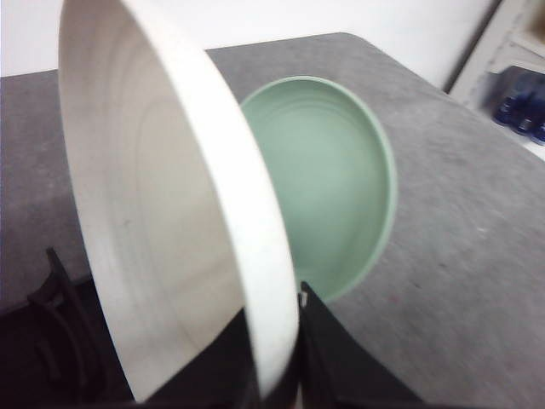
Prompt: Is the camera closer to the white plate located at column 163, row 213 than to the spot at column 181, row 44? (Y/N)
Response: N.

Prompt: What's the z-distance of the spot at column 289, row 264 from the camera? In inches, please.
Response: 3.3 in.

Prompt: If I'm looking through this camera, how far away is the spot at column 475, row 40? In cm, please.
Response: 129.4 cm.

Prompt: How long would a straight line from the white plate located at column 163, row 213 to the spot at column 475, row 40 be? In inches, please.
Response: 55.8 in.

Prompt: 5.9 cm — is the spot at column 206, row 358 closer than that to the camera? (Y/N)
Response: N.

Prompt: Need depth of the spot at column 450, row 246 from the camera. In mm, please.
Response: 490 mm.

